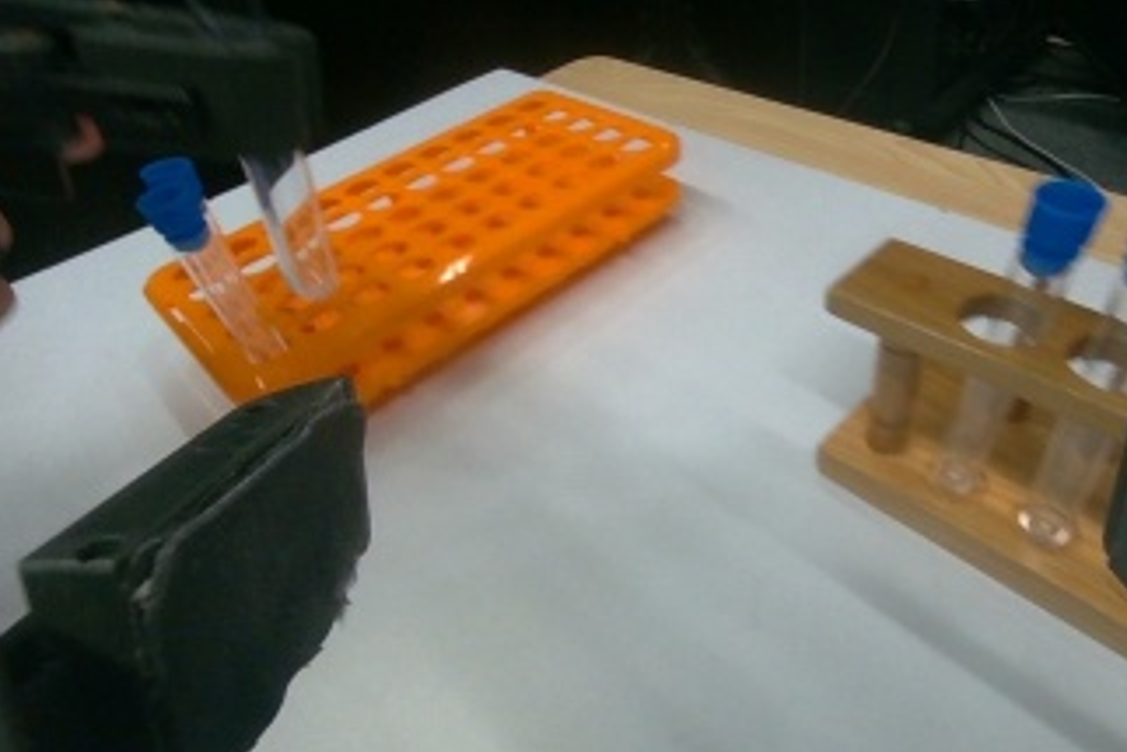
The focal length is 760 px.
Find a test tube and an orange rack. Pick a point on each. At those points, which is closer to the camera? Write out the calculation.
Test tube: pixel (1069, 208), depth ~ 17.2 cm
Orange rack: pixel (470, 225), depth ~ 35.0 cm
Depths: 17.2 < 35.0
Closer to the camera: test tube
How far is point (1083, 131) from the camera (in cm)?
169.4
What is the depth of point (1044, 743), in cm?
20.4
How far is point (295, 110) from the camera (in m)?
0.161
